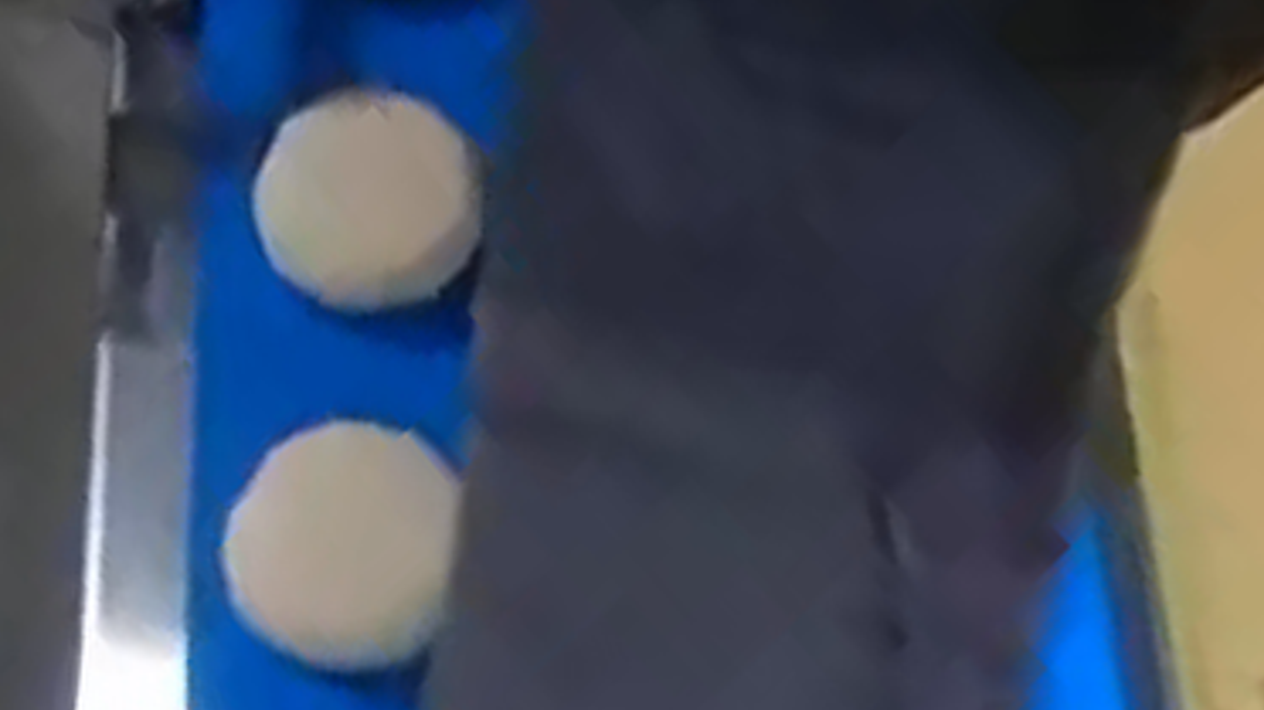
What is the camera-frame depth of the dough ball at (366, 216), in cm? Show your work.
Edge pixels: (250, 202), (481, 202)
True span parallel to the image plane ≈ 5.3 cm
Apparent span = 481 - 250 = 231 px
Focal length ≈ 2500 px
Depth = focal length * true span / apparent span = 2500 * 5.3 / 231 = 57.4 cm
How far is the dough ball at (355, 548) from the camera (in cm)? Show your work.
Edge pixels: (339, 419), (341, 677)
True span parallel to the image plane ≈ 5.5 cm
Apparent span = sqrt((341 - 339)^2 + (677 - 419)^2) = 258 px
Depth = focal length * true span / apparent span = 2500 * 5.5 / 258 = 53.3 cm
